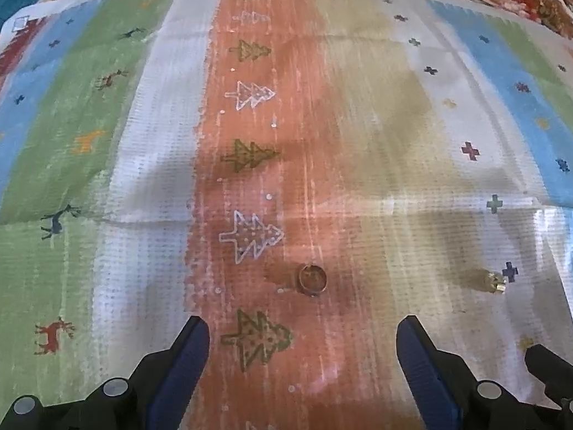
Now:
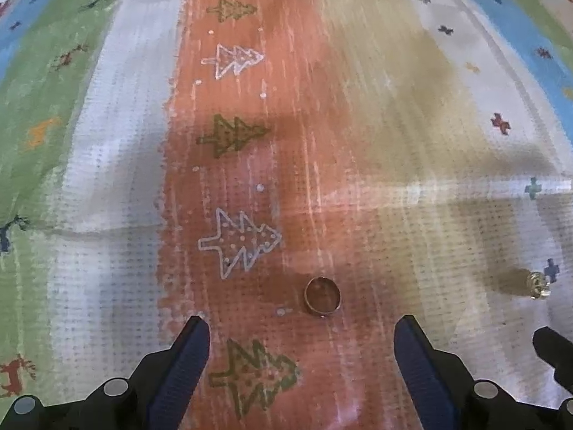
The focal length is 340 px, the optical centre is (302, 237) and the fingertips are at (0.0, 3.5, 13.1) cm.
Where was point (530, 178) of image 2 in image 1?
[492, 195]
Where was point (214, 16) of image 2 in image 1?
[235, 55]
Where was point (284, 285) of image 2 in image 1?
[284, 270]
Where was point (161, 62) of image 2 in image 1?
[191, 93]
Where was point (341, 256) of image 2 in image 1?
[328, 250]
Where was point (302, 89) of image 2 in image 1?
[305, 122]
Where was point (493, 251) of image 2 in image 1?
[455, 253]
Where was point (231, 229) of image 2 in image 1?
[245, 226]
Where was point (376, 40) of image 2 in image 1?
[369, 80]
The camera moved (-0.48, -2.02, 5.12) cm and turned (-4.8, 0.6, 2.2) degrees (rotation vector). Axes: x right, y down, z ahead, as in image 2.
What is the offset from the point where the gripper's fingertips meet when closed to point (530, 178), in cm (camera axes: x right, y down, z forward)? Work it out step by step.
Same point in image 1: (492, 195)
Lens distortion: too large to triangulate
Estimated depth ≈ 19.5 cm
Right of the camera ≈ 15.9 cm
Down from the camera ≈ -4.2 cm
Offset = (right, down, depth) - fingertips = (15.9, -4.2, 19.5) - (0.0, 3.5, 13.1) = (15.9, -7.7, 6.4) cm
Would the fingertips close on that exact spot? no
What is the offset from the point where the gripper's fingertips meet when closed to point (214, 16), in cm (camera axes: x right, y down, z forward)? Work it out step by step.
Same point in image 1: (235, 55)
Lens distortion: too large to triangulate
Estimated depth ≈ 22.5 cm
Right of the camera ≈ -7.1 cm
Down from the camera ≈ -17.9 cm
Offset = (right, down, depth) - fingertips = (-7.1, -17.9, 22.5) - (0.0, 3.5, 13.1) = (-7.1, -21.4, 9.4) cm
Would the fingertips close on that exact spot? no
